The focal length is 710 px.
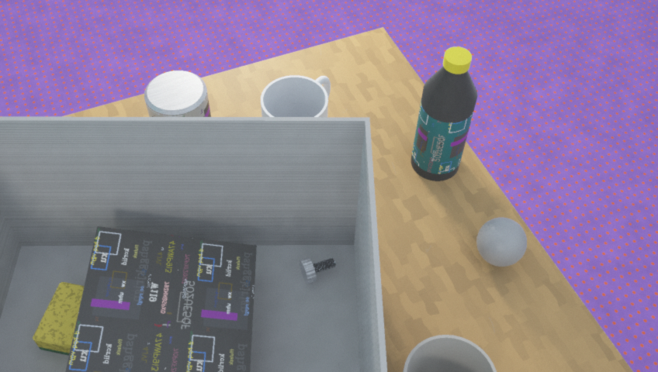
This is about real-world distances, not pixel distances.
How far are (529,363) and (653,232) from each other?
3.873ft

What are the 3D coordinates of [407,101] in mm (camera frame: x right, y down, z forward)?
(110, -119, 996)

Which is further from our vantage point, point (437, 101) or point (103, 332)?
point (437, 101)

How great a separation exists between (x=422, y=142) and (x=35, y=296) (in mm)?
482

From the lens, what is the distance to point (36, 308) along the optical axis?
786 mm

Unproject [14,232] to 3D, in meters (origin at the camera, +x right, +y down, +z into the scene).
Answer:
(-0.360, 0.054, 0.814)

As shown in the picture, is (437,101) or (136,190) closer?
(136,190)

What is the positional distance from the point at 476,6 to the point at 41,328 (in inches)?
74.40

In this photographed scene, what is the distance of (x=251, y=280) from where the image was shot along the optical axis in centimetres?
74.5

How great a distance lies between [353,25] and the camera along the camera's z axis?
2.235 meters

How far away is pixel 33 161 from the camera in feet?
2.339

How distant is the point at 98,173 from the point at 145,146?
70 mm

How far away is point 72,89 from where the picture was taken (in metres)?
2.040

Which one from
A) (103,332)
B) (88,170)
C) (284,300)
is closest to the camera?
(103,332)

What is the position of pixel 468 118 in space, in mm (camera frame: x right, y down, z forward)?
(162, -79, 829)

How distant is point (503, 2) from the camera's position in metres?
2.318

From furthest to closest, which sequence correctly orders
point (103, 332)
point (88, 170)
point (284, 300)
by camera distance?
point (284, 300) > point (88, 170) > point (103, 332)

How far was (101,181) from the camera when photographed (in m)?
0.741

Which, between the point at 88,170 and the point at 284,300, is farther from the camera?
the point at 284,300

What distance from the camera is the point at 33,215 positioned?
786 millimetres

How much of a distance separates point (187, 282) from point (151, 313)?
4.9 centimetres

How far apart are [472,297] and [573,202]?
1.126 m

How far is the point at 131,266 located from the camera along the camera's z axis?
0.721m
